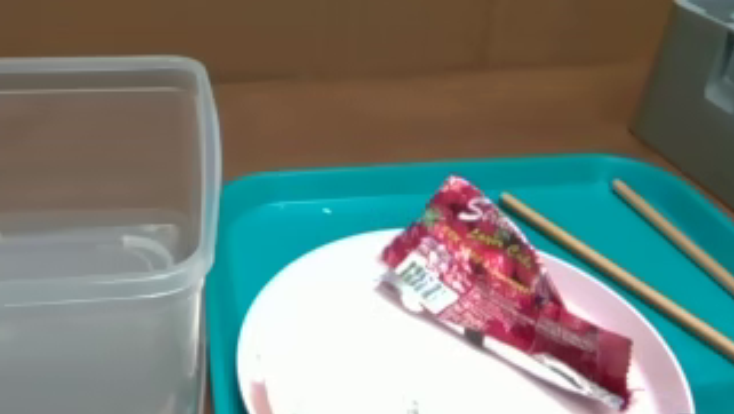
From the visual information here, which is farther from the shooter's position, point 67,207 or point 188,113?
point 67,207

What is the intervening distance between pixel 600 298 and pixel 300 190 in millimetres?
180

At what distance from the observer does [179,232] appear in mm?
395

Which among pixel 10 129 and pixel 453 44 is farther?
pixel 453 44

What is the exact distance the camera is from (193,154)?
33.9 cm

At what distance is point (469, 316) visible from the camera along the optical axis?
0.354 m

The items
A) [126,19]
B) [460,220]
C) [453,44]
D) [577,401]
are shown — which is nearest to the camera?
[577,401]

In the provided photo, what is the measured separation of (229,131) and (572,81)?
1.016 ft

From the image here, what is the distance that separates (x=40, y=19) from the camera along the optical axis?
0.538 meters

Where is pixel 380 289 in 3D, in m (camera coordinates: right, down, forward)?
(0.006, 0.040, 0.371)

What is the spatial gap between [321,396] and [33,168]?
0.194 meters

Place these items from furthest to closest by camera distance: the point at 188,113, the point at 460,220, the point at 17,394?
the point at 460,220
the point at 188,113
the point at 17,394

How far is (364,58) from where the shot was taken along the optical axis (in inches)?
24.69

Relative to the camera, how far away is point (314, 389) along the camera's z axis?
1.024ft

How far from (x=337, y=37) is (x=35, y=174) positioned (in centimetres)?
30.4

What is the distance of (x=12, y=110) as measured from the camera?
13.88 inches

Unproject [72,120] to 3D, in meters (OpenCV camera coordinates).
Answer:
(-0.149, -0.044, 0.361)

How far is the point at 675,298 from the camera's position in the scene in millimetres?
403

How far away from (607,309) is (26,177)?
0.972ft

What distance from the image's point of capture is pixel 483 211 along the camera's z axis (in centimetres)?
37.4

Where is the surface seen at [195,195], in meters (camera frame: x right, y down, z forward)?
(-0.078, -0.005, 0.331)

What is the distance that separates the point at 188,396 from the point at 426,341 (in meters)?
0.126

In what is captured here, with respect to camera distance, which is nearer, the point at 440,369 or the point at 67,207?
the point at 440,369
